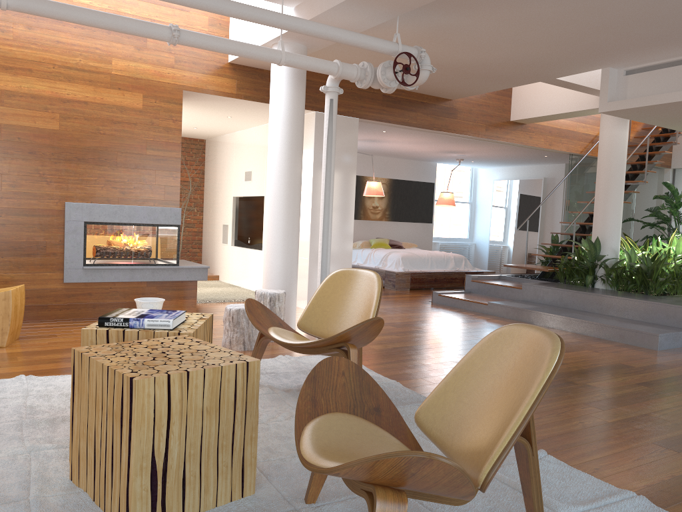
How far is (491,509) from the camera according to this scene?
7.22 feet

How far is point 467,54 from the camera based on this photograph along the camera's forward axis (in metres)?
5.70

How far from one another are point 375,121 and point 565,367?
12.6 feet

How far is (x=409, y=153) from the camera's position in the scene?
433 inches

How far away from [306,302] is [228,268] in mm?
2391

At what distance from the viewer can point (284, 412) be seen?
318 cm

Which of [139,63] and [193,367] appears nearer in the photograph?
[193,367]

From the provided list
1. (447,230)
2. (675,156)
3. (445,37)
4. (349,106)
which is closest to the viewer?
(445,37)

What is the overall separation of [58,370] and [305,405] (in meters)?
2.48

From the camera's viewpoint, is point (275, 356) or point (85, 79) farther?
point (85, 79)

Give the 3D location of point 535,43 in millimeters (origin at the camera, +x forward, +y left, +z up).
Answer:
(5258, -1734, 1894)

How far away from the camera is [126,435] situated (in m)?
1.92

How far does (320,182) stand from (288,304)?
1.88 metres

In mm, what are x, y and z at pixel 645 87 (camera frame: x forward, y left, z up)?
(5738, -2960, 1634)

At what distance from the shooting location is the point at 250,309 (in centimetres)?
362

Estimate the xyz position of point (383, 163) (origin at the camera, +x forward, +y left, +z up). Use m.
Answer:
(11.72, -0.85, 1.83)

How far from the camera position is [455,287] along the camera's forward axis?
10.1m

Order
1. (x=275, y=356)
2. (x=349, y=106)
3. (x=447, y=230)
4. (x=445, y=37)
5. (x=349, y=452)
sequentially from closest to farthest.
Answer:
(x=349, y=452)
(x=275, y=356)
(x=445, y=37)
(x=349, y=106)
(x=447, y=230)

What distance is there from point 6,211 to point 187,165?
460cm

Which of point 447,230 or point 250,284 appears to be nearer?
point 250,284

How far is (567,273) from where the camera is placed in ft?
24.8

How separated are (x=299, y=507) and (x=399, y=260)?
764 centimetres

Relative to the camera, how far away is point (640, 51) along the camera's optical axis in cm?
537
